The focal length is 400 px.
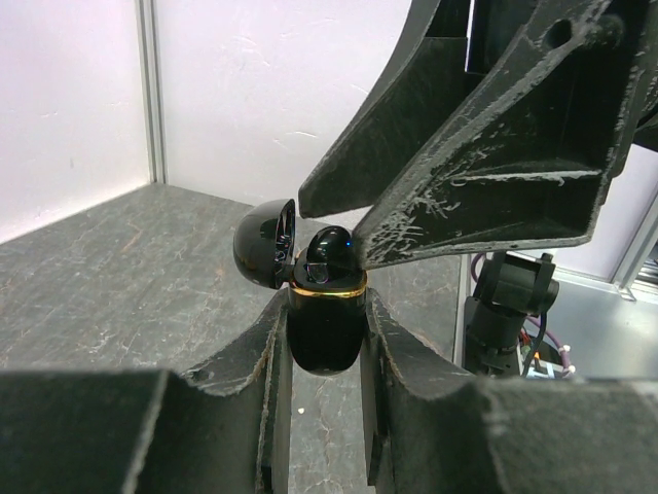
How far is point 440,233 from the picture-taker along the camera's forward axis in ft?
0.402

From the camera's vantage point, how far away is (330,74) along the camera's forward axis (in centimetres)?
76.5

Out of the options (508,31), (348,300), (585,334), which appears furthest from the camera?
(585,334)

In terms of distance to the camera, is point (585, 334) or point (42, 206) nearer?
point (585, 334)

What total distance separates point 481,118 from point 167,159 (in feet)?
3.176

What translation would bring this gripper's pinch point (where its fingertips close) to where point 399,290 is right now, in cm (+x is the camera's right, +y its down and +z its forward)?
(10.6, 4.9, 50.3)

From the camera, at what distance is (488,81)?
110 millimetres

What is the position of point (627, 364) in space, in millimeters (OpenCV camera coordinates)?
(406, 160, 552)

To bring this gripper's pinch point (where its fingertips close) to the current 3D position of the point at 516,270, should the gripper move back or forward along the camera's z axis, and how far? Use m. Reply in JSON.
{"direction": "forward", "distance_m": 0.313}

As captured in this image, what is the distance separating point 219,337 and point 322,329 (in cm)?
43.1

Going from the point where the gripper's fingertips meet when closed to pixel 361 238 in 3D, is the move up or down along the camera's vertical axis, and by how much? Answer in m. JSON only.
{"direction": "up", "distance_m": 0.022}

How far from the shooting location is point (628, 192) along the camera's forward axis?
0.692 meters

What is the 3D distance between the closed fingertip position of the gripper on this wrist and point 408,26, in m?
0.112

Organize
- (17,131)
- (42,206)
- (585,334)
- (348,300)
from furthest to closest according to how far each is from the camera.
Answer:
(42,206), (17,131), (585,334), (348,300)

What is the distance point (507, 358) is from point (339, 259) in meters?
0.470

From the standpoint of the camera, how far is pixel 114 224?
0.729m

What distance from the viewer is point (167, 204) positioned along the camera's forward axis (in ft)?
2.743

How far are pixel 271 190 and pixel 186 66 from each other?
0.314m

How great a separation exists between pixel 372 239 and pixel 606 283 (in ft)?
2.675

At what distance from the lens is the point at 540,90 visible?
11.4cm

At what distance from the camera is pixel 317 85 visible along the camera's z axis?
2.559ft

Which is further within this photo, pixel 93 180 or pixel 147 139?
pixel 147 139

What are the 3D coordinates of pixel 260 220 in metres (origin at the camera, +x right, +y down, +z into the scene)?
(-0.021, -0.008, 0.114)

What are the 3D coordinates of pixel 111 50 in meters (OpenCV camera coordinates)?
(-0.432, -0.382, 0.769)

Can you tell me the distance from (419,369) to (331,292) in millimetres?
34

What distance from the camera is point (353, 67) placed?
2.448 feet

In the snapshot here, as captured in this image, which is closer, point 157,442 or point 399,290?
point 157,442
